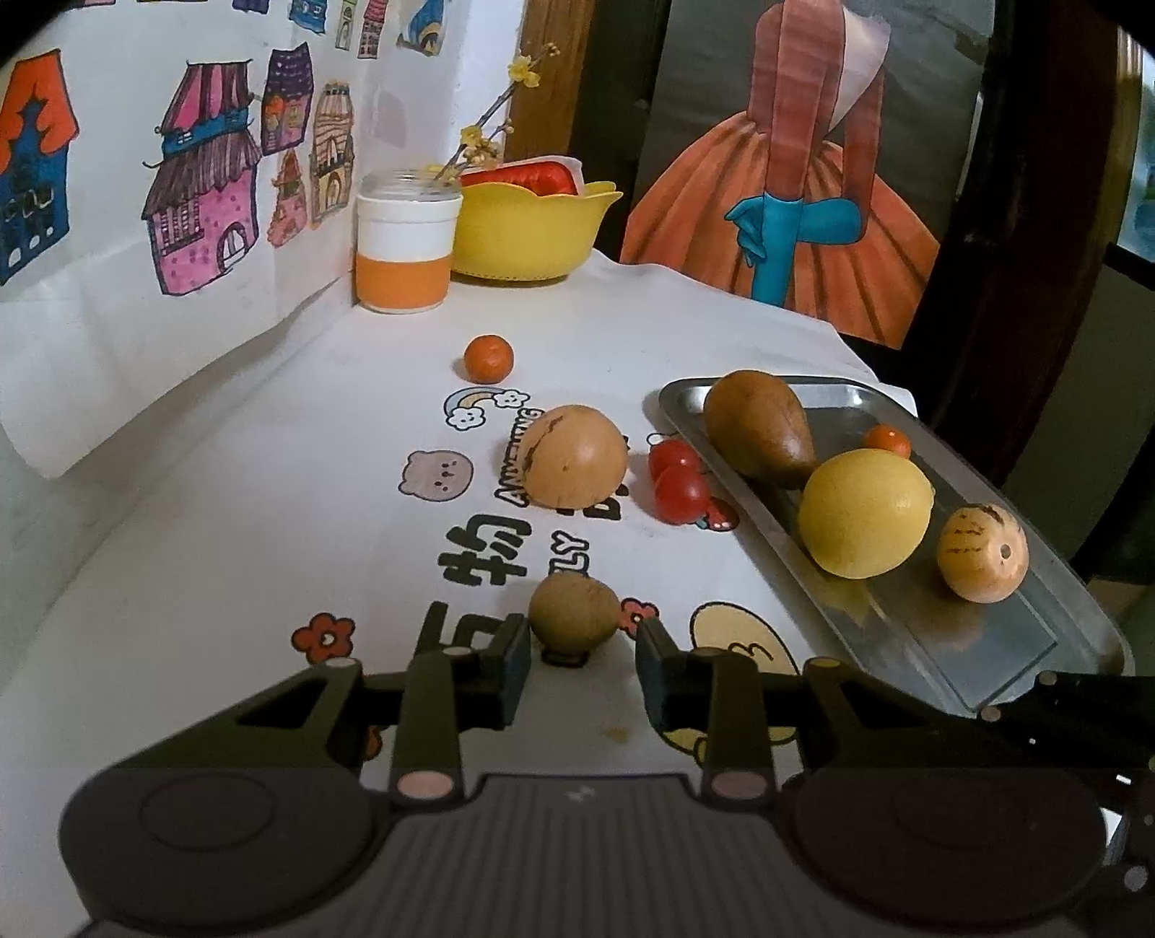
Prompt: If I poke the right side of the small orange seen at (487, 356), as seen in the image, does it move closer to the brown pear-shaped fruit seen at (756, 421)?
[1] no [2] yes
Response: 1

Prompt: If the camera were centred on the small orange seen at (487, 356) and should pan to centre the brown pear-shaped fruit seen at (756, 421), which pan direction would be an error, right or left?
[1] right [2] left
Response: 2

Prompt: When adding a border on one side to centre the tray seen at (952, 653), which side is left without a border, right or left?
[1] right [2] left
Response: 2

